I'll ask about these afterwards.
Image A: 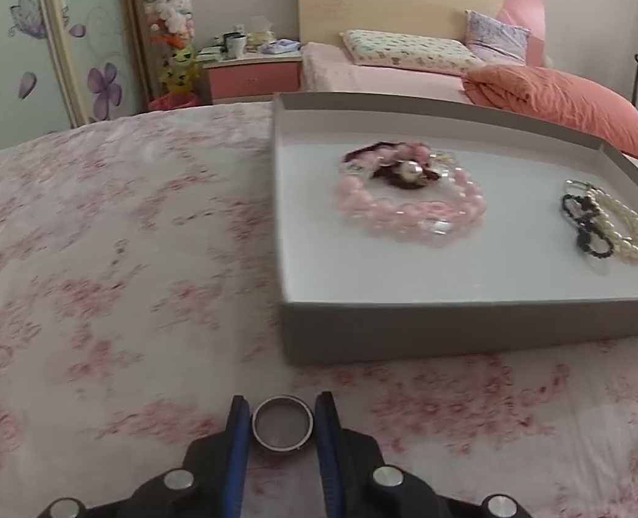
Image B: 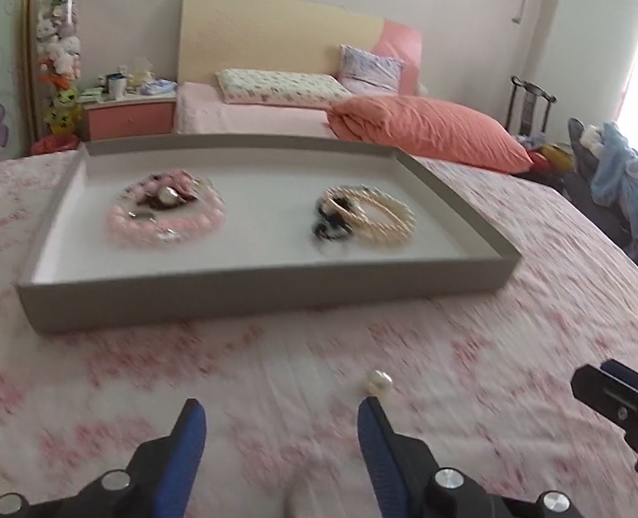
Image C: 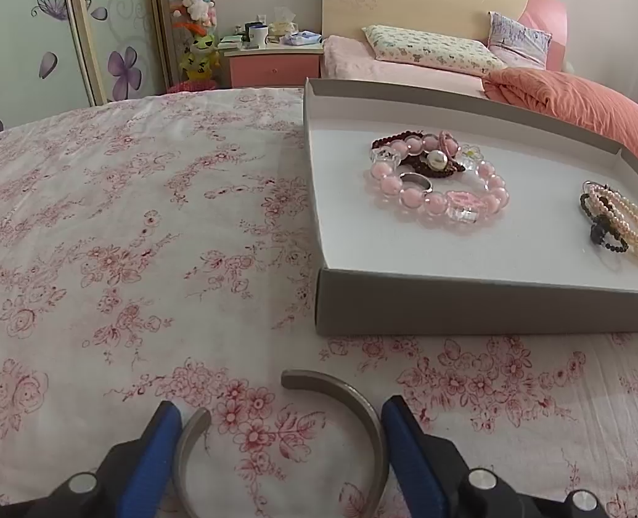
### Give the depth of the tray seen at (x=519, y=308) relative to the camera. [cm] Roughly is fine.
About 13 cm

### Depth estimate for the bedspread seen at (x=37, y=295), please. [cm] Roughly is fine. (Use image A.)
About 16 cm

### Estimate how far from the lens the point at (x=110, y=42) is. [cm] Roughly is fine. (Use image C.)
About 123 cm

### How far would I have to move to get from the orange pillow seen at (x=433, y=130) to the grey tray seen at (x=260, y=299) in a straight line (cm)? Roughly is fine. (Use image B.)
About 121 cm

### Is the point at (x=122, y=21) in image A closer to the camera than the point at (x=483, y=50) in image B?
Yes

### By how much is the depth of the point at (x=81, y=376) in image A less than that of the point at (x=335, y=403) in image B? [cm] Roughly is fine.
4 cm

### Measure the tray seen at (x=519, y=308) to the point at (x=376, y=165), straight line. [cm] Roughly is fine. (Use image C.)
About 12 cm

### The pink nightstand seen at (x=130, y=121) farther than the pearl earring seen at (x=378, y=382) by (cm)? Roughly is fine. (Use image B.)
About 148 cm

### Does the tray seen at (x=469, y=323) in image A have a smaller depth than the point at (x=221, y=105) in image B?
Yes

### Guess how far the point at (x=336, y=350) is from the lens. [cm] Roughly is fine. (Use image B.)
About 20 cm

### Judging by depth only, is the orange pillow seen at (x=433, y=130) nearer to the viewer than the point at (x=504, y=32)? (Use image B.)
Yes

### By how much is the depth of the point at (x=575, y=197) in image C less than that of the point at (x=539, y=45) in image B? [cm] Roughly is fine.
216 cm

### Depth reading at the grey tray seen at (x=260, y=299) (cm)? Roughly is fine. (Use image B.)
About 20 cm

